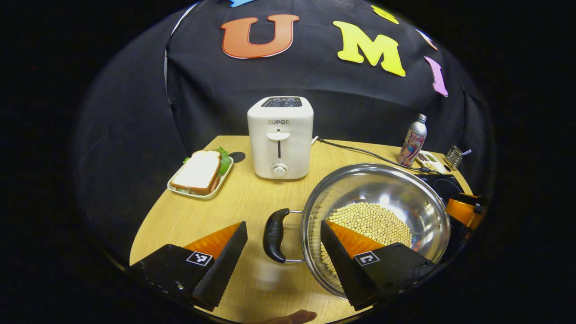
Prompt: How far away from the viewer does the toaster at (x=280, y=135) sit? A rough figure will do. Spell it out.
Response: twenty-three centimetres

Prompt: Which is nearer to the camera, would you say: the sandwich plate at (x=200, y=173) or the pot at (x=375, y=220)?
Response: the pot

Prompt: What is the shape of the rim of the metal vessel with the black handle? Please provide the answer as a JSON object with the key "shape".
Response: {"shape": "round"}

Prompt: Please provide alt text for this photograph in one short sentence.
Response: A robotic gripper reaches over a wooden table holding a white toaster, a sandwich and a metal pot.

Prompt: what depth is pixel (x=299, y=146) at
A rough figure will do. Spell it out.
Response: twenty-five centimetres

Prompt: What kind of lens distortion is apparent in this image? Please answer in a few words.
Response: Strong fisheye distortion

